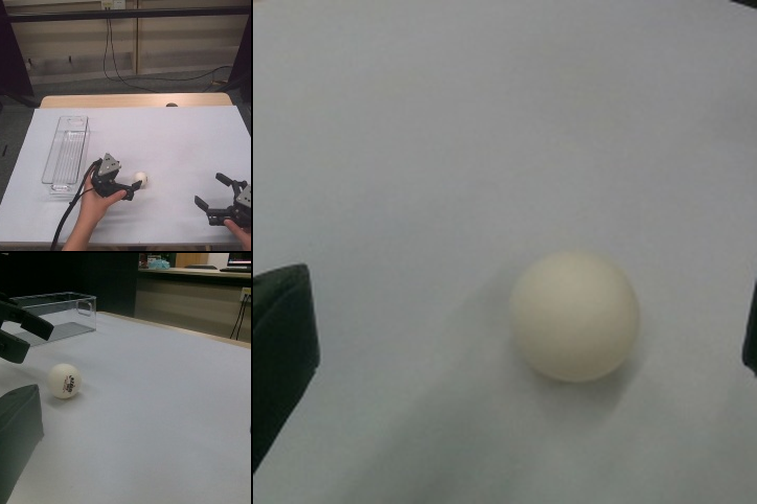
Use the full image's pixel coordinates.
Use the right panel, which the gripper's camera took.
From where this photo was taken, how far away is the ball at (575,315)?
Looks like 12.1 centimetres.
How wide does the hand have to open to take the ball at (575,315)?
About 3.6 centimetres across.
